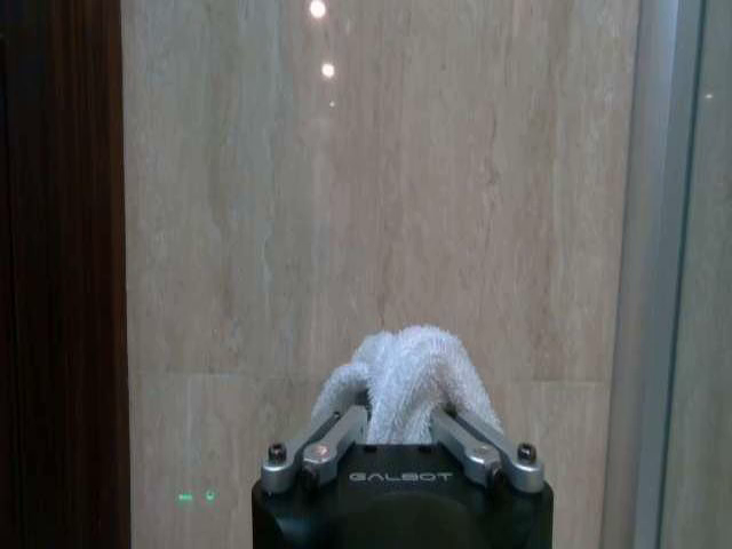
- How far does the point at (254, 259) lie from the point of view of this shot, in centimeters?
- Around 37.4 cm
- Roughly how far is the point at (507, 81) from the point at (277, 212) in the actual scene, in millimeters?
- Around 251 mm
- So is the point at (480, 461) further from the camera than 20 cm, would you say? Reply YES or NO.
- NO
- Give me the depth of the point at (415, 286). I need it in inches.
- Around 15.0 in
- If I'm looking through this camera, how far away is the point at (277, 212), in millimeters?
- Around 372 mm
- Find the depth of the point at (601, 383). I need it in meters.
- Around 0.390 m
